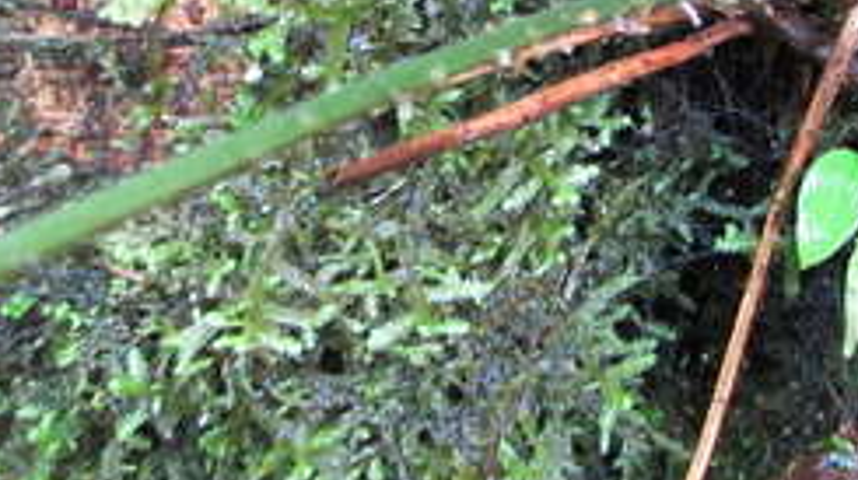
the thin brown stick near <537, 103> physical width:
4 mm
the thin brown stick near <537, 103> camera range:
245 mm
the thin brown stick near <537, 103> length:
75 mm
